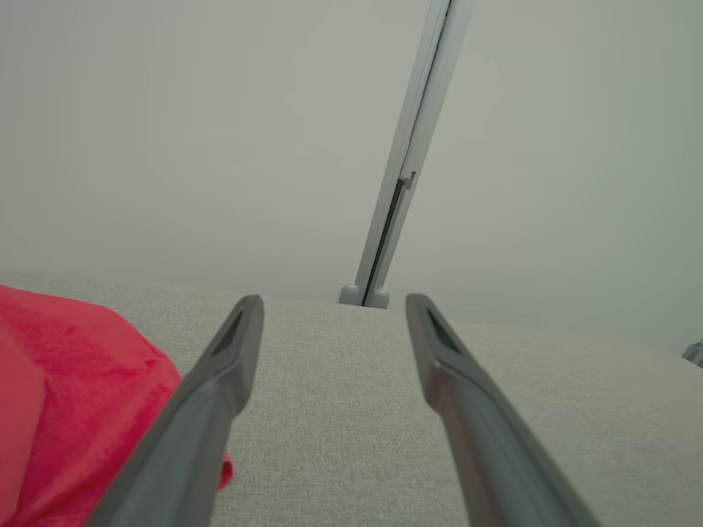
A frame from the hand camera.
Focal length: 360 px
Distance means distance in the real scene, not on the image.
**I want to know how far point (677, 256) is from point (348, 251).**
32.4 inches

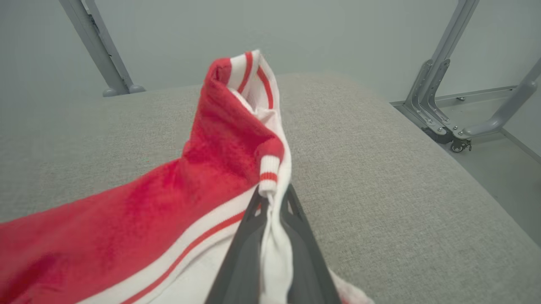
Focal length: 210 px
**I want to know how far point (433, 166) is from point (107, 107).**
15.3 inches

